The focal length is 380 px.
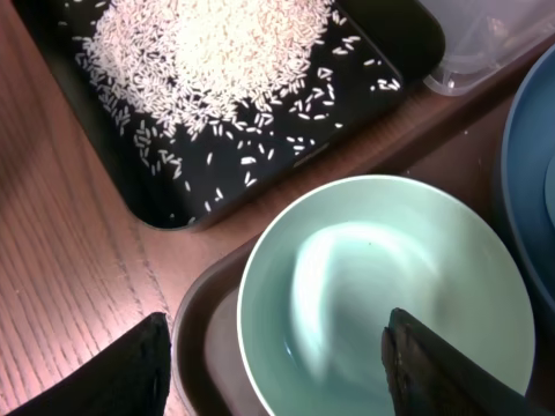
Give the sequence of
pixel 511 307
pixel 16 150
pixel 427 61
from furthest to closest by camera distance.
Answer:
pixel 16 150
pixel 427 61
pixel 511 307

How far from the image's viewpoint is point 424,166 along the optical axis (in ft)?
0.721

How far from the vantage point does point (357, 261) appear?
20.4 cm

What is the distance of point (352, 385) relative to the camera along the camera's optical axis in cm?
18.9

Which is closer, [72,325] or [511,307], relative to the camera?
[511,307]

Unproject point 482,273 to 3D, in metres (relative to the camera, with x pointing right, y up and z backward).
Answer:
(0.092, -0.029, -0.169)

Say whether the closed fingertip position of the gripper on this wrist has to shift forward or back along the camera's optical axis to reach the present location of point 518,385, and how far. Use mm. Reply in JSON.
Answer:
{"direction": "forward", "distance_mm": 50}

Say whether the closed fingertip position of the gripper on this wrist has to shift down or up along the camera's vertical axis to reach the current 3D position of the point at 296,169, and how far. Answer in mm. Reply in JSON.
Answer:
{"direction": "up", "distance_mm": 57}

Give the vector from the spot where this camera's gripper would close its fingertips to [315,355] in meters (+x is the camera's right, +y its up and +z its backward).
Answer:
(0.021, -0.041, -0.098)

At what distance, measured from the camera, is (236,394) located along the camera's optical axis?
7.52 inches

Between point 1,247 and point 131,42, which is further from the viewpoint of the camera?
point 131,42

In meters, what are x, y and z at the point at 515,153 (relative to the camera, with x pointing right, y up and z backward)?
(0.121, 0.028, -0.192)

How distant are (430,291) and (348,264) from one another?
44mm

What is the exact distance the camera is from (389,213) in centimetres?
18.6

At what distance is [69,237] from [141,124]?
0.263 ft

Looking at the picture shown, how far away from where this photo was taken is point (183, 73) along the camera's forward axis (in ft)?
0.783

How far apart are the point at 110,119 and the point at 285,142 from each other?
111mm

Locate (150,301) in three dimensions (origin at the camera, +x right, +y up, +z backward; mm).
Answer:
(-70, -52, -206)

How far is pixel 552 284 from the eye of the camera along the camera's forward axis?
19.2cm

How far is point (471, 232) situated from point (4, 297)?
0.248 metres

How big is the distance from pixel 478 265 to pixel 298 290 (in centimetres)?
8.7

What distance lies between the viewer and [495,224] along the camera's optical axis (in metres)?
0.195

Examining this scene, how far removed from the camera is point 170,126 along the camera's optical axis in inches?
9.06

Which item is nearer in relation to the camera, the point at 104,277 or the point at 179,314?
the point at 179,314

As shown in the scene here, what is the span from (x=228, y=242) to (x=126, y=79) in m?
0.127

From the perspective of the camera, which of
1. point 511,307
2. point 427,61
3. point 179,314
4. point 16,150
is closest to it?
point 511,307

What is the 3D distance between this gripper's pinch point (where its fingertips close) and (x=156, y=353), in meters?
0.027
